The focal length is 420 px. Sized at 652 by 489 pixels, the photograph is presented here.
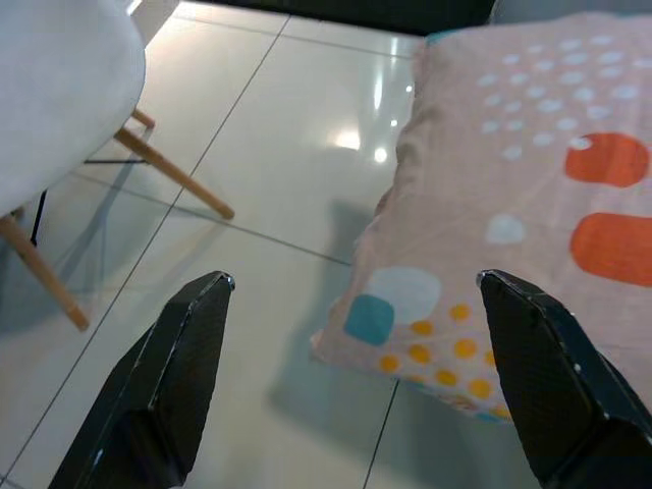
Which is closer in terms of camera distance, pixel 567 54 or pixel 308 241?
pixel 567 54

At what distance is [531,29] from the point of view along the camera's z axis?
416 millimetres

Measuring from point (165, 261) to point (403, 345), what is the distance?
2.412 feet

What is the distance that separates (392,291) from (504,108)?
19.2 cm

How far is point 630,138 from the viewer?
309 mm

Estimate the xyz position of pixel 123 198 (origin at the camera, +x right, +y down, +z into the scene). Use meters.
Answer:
(-0.502, -0.108, 1.038)

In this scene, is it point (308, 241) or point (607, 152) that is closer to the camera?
point (607, 152)

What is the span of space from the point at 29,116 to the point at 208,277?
0.617 meters

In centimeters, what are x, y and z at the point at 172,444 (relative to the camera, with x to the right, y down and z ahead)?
(-2.7, 3.6, 7.4)

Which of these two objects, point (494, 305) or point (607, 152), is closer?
point (494, 305)

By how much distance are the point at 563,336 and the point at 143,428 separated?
7.5cm

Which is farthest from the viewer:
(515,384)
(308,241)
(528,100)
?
(308,241)

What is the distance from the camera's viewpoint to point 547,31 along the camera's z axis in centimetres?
40.2

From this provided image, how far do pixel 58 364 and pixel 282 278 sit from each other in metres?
0.496

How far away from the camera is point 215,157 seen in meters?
1.057

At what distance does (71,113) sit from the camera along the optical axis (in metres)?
0.565

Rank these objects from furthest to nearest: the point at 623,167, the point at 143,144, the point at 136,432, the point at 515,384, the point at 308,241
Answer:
the point at 308,241, the point at 143,144, the point at 623,167, the point at 515,384, the point at 136,432

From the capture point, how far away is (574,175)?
0.315 m

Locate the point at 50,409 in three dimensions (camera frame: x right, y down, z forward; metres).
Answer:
(-0.551, 0.332, 0.839)

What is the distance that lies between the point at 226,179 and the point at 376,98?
1.406 ft

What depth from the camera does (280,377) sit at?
32.00 inches

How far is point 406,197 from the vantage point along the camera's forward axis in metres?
0.400

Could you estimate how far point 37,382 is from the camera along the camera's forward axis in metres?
0.864
